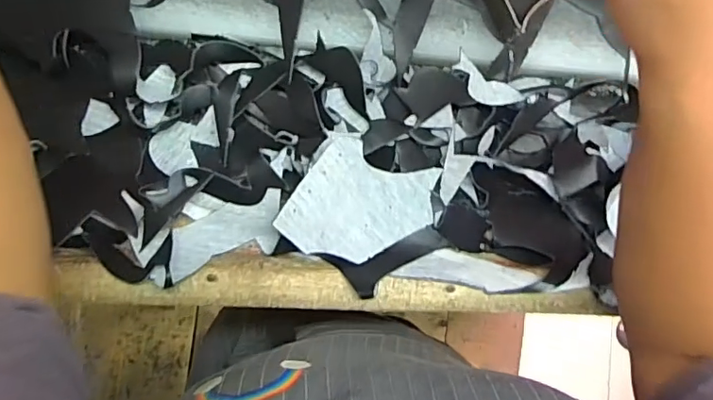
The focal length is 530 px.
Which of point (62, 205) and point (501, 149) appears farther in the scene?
point (501, 149)

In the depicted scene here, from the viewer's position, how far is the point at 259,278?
0.437 meters

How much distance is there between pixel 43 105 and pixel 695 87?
48.0 cm

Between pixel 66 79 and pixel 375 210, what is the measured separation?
0.967 ft

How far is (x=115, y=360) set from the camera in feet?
4.117

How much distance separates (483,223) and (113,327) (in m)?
1.071

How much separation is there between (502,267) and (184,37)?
348mm

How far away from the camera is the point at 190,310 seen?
1287 mm

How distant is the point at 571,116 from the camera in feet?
1.689

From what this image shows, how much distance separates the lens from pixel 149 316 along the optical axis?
1276mm

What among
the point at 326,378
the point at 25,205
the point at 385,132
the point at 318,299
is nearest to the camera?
the point at 326,378

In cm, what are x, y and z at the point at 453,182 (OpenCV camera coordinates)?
(8.9, -1.6, 48.5)

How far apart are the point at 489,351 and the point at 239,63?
1.131m

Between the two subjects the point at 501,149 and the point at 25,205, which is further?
the point at 501,149

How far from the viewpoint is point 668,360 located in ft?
1.115

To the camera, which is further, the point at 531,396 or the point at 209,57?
the point at 209,57

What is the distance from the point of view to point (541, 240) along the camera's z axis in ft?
1.580

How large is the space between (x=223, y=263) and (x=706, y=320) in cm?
34.6

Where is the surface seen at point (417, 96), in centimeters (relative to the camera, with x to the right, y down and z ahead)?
(5.6, -9.5, 48.7)

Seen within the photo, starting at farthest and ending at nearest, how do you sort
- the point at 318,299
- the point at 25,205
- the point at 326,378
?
the point at 318,299 → the point at 25,205 → the point at 326,378

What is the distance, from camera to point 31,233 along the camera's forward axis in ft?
1.054

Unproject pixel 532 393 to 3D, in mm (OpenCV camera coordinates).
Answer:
(96, 106, 290)

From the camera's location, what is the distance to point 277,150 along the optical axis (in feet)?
1.526
